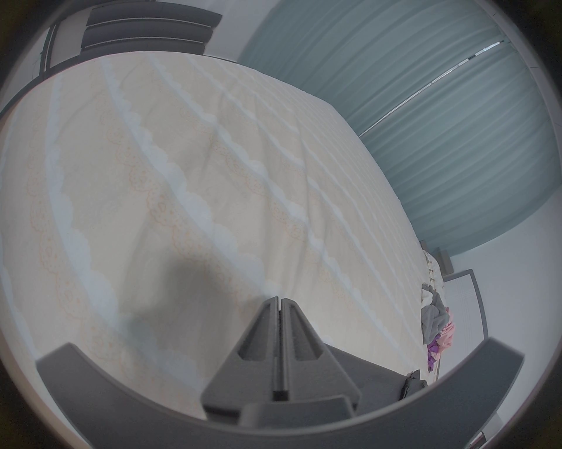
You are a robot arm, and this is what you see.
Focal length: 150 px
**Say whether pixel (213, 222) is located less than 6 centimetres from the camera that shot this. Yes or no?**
No.

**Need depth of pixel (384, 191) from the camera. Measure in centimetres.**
60.8 centimetres.

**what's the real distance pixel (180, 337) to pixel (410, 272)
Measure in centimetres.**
64.2 centimetres.

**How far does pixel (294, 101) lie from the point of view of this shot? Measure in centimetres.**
35.2 centimetres.

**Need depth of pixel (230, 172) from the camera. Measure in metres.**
0.127 metres.

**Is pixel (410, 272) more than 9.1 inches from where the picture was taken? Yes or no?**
Yes.

